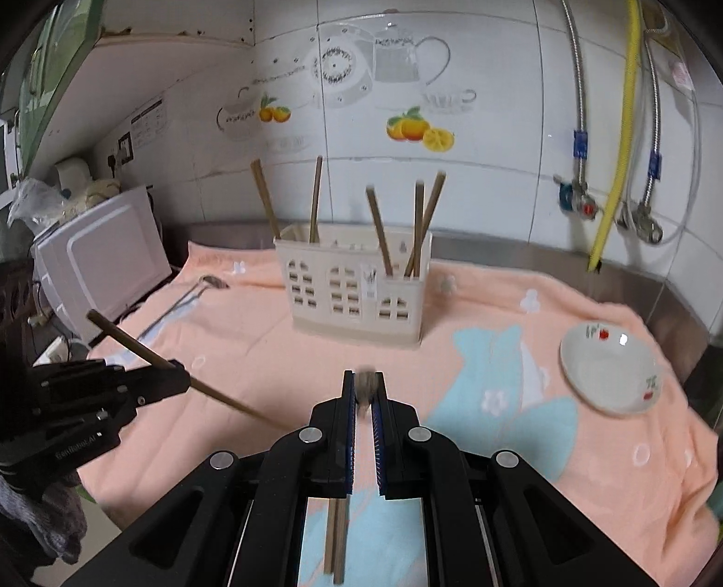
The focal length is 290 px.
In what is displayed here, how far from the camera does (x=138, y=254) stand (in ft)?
1.632

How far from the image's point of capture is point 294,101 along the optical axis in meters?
0.385

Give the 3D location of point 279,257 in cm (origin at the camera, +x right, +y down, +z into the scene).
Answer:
(-10.7, -4.8, 36.2)

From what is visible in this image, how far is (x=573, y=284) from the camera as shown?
0.369 meters

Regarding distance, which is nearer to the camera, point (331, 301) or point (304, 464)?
point (304, 464)

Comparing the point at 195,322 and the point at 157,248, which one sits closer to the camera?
the point at 195,322

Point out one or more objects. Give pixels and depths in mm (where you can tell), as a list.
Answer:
- metal spoon (214,282): 513 mm
- white appliance (100,263)
- cream utensil holder (356,290): 348 mm
- white dish (610,368)

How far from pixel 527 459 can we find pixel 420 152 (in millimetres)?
421

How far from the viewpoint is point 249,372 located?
35.0 centimetres

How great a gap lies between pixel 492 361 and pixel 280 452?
345 mm

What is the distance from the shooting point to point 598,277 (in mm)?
348

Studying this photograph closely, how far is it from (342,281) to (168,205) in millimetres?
580

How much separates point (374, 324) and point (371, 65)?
1.258 feet

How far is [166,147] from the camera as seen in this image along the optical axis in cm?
49.6

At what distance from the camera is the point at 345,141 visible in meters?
0.406

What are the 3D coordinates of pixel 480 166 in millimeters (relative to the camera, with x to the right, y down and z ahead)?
(174, -187, 363)

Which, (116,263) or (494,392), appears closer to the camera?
(494,392)

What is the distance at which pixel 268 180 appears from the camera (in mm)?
482
